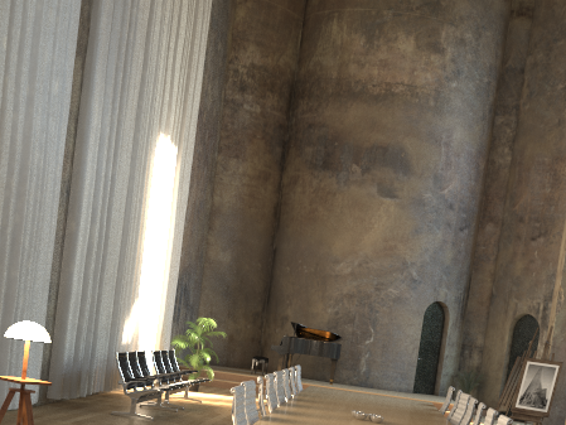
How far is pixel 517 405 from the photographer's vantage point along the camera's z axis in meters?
17.9

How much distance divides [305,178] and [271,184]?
1.08 meters

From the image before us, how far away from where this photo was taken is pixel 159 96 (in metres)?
19.4

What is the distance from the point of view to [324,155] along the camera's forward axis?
27.1 m

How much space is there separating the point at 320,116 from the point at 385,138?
1.74m

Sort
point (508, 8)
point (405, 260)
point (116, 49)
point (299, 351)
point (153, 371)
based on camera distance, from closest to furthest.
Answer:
point (116, 49), point (153, 371), point (299, 351), point (405, 260), point (508, 8)

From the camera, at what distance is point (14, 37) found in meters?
12.2

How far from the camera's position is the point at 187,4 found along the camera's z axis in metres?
20.9

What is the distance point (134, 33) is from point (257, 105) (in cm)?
1044

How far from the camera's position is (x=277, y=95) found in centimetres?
2816

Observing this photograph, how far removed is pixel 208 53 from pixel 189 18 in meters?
3.34

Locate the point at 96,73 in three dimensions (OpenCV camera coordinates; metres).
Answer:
(-2.41, -1.74, 15.50)

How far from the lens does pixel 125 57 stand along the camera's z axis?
16941 mm

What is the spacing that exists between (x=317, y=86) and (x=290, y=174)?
7.09 feet

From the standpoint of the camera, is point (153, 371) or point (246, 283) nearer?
point (153, 371)

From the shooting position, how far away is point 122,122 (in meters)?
16.9

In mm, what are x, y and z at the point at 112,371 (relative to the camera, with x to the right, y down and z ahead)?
(-2715, 2501, 17793)

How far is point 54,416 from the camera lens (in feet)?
44.5

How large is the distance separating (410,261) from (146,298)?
848 cm

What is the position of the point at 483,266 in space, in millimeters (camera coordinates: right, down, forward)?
(5039, 1305, 28037)

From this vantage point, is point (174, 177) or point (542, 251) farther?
point (542, 251)

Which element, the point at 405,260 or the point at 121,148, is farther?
the point at 405,260

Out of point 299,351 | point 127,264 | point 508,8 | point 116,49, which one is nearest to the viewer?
point 116,49
